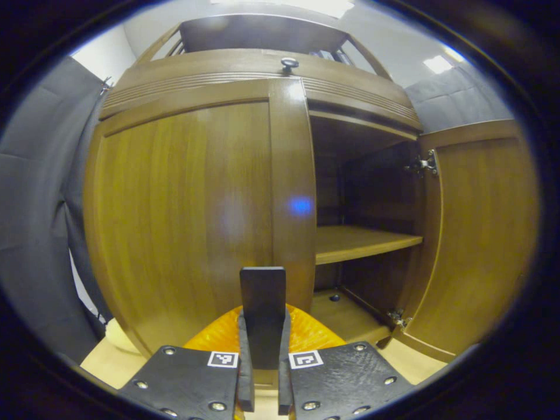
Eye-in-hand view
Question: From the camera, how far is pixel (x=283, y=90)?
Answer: Pixel (x=283, y=90) sits 9.6 cm from the camera.

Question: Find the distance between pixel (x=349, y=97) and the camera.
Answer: From where the picture was taken, pixel (x=349, y=97) is about 11.3 cm away.

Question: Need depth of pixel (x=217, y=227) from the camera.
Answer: Pixel (x=217, y=227) sits 9.8 cm from the camera.

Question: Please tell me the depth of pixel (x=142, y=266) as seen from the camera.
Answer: In this image, the depth of pixel (x=142, y=266) is roughly 9.5 cm.

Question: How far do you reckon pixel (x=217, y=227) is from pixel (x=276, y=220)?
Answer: Pixel (x=217, y=227) and pixel (x=276, y=220) sit about 3.3 cm from each other.

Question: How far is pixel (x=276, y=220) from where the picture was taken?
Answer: From where the picture was taken, pixel (x=276, y=220) is about 9.8 cm away.

